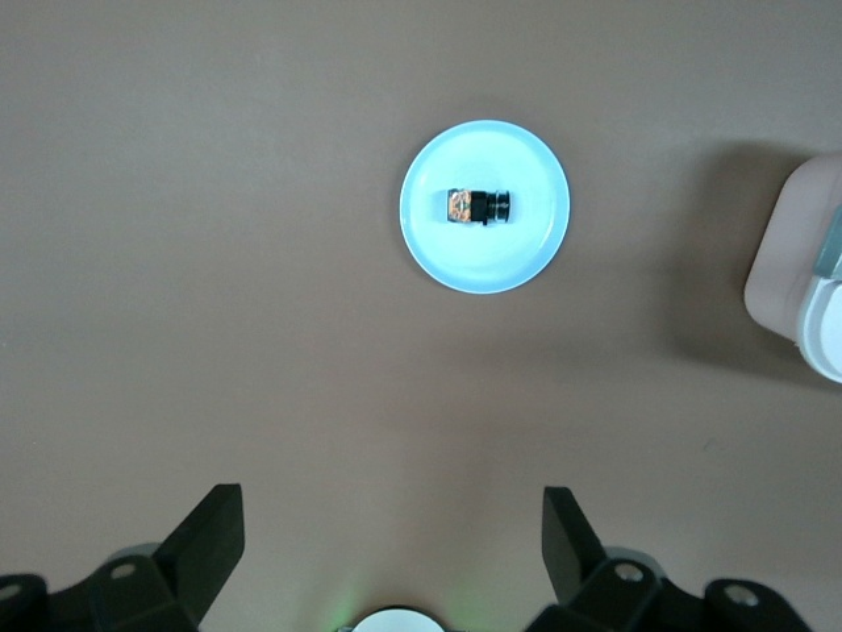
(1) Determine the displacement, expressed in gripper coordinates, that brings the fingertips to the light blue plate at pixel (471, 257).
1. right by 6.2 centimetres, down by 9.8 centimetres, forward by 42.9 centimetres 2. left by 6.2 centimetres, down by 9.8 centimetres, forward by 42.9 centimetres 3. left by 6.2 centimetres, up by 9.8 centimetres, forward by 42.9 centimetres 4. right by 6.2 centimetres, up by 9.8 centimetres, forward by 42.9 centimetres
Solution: 4.
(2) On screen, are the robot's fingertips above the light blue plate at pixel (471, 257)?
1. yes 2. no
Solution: 2.
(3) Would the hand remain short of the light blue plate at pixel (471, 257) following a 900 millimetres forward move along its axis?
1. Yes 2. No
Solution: 2.
